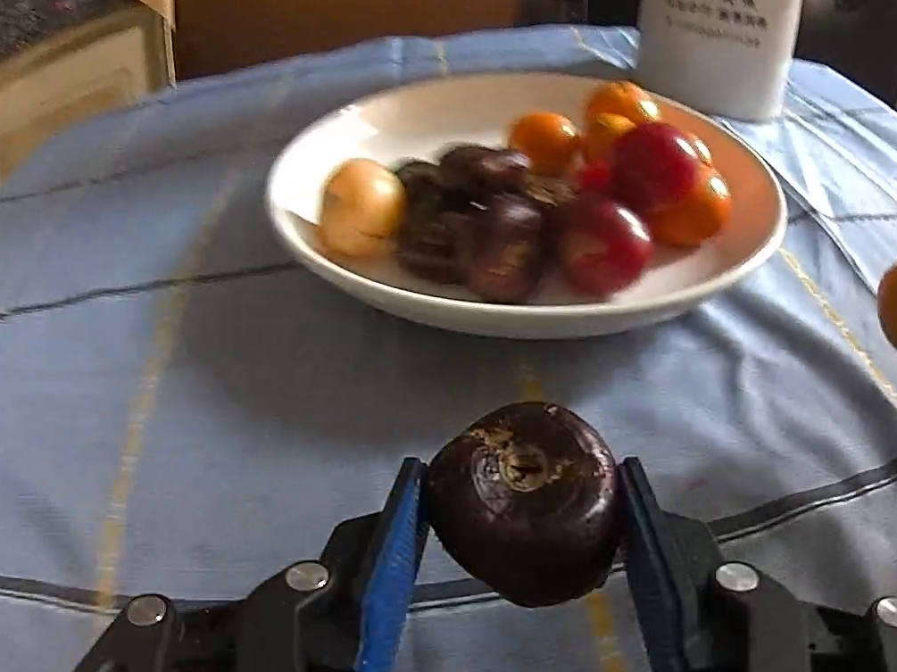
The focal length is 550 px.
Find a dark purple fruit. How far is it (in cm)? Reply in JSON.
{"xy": [526, 503], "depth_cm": 10.6}
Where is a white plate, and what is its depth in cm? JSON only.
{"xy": [756, 180], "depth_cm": 26.3}
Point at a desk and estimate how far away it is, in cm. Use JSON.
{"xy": [82, 394], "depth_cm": 18.6}
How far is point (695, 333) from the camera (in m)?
0.222
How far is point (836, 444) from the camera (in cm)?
18.2
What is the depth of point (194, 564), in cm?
14.2
